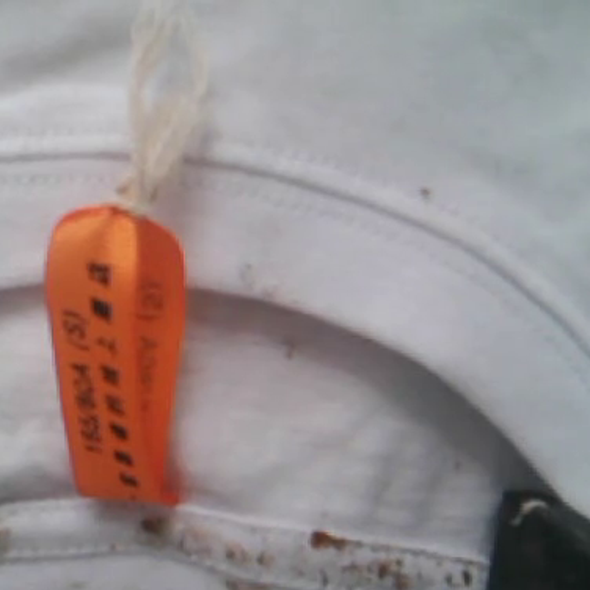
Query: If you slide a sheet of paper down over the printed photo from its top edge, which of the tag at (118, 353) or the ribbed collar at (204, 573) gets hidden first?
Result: the tag
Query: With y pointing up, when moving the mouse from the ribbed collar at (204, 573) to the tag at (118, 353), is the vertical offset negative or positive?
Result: positive
